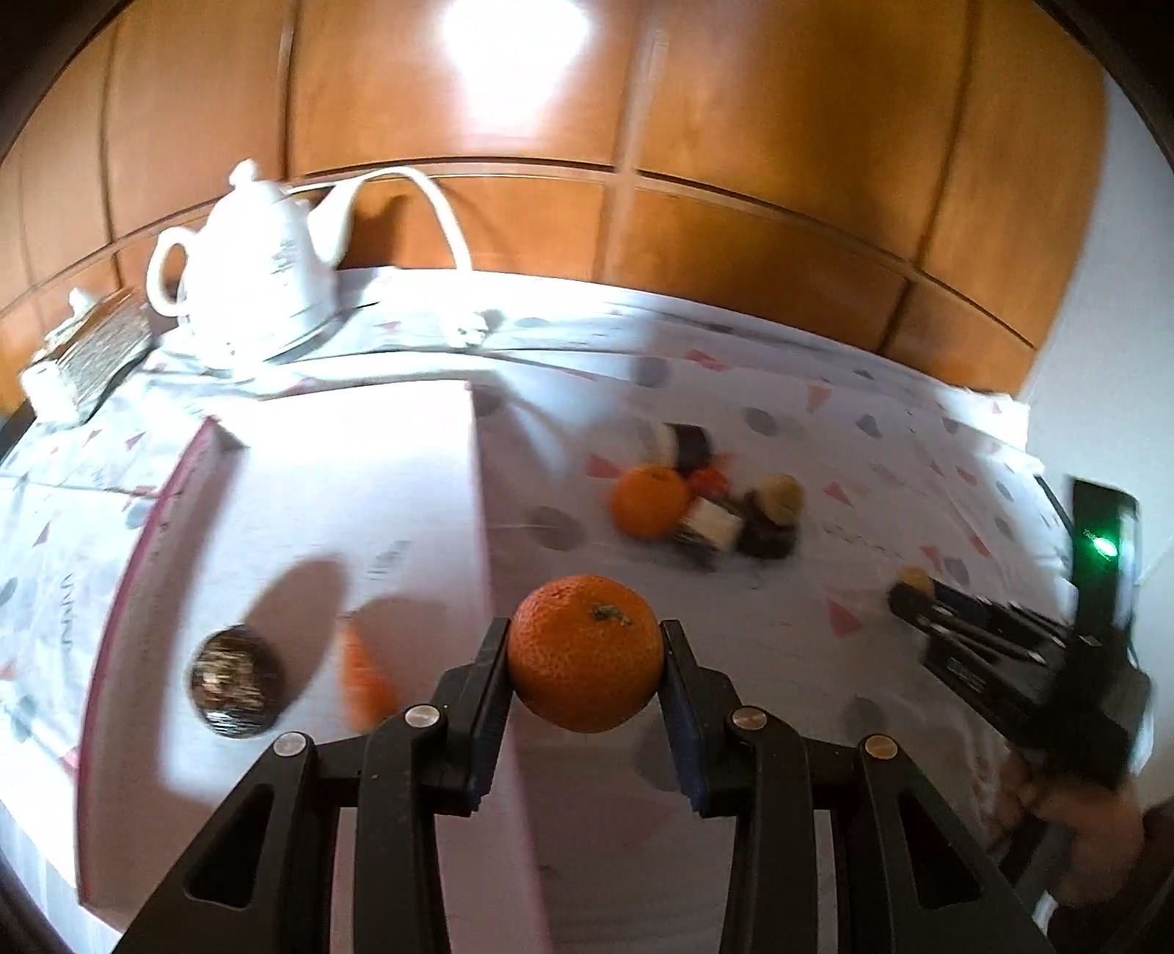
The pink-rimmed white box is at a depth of 8.2 inches.
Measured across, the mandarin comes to 1.4 inches.
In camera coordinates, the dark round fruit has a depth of 4.7 inches.
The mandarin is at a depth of 3.7 inches.
